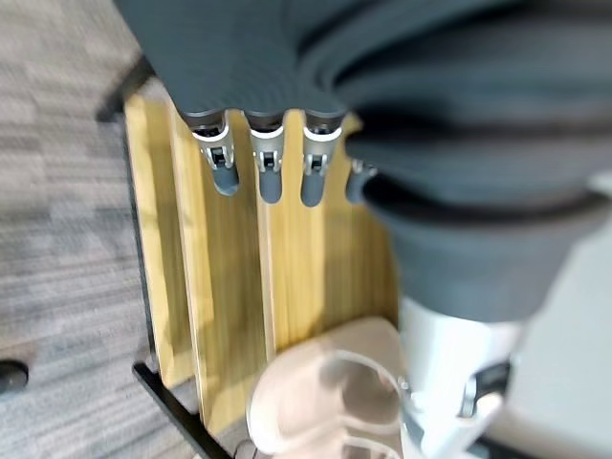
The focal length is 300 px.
1. Give me the depth of point 368,431.
33.1 cm.
2. What distance separates point 99,155 from point 552,338?
73.3 cm.
3. How distant is point 425,275 from point 544,277?
2.7 cm.
